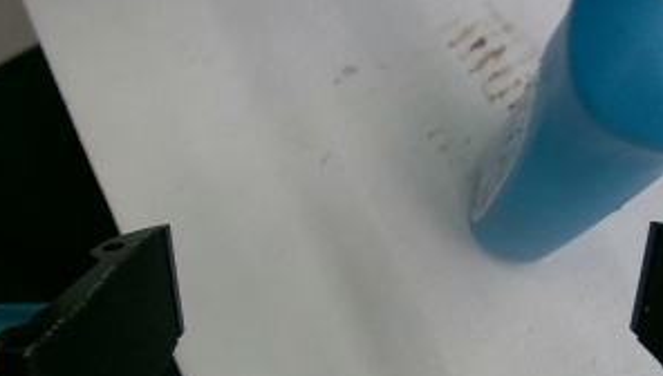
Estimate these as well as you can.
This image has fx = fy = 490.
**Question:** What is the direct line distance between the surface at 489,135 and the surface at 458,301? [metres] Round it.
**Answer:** 0.10

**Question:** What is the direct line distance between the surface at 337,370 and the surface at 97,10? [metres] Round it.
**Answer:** 0.28

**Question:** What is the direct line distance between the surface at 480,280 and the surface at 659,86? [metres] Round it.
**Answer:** 0.17

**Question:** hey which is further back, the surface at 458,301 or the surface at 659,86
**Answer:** surface at 458,301

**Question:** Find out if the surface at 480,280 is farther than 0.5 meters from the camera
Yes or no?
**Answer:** No

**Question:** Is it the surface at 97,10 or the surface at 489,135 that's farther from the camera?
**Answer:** surface at 97,10

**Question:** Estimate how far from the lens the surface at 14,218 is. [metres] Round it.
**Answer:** 0.38

